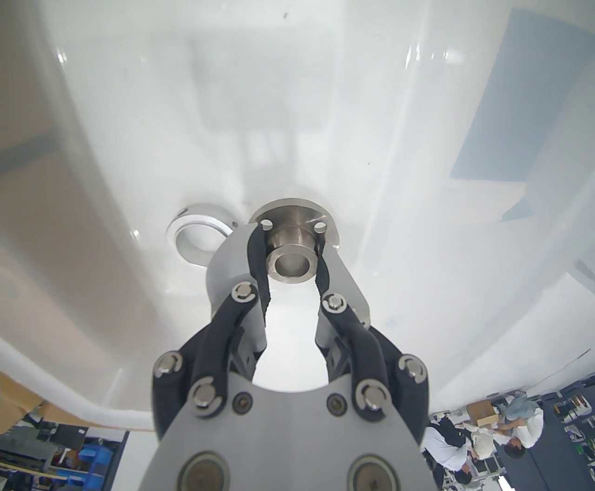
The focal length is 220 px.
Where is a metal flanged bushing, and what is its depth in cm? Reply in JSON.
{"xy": [292, 222], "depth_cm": 12.4}
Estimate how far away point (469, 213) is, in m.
0.16
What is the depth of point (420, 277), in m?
0.20
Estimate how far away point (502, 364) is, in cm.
203.5
